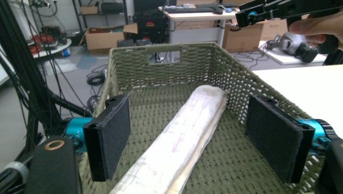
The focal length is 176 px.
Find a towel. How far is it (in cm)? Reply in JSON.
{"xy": [186, 133], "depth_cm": 30.6}
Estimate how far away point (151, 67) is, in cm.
45.2
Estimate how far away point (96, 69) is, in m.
2.112
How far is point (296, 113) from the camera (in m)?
0.220
